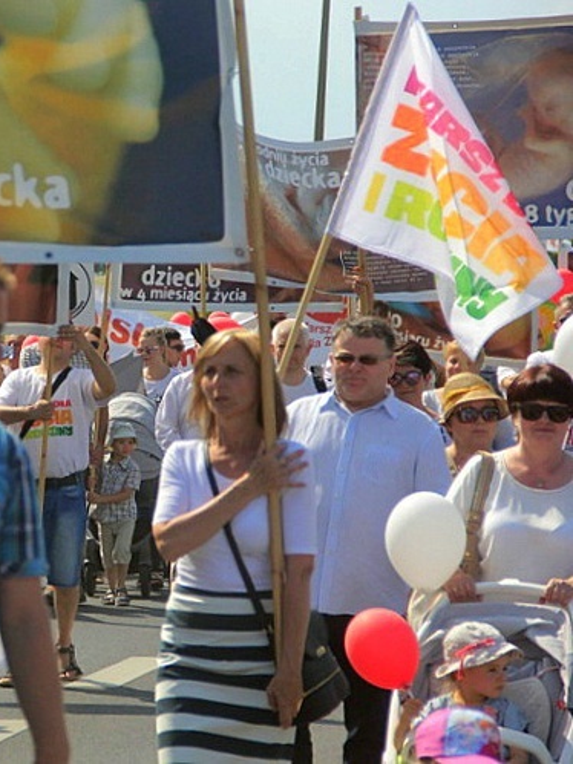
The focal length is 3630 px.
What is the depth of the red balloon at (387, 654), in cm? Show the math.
Opposite edges: (381, 608), (381, 689)
True size ~ 23.1 cm
Size in the image = 689 - 608 = 81 px
Depth = focal length * true size / size in the image = 3630 * 23.1 / 81 = 1035.2 cm
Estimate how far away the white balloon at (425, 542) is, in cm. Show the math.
Opposite edges: (426, 491), (426, 593)
True size ~ 30.9 cm
Size in the image = 593 - 491 = 102 px
Depth = focal length * true size / size in the image = 3630 * 30.9 / 102 = 1099.7 cm
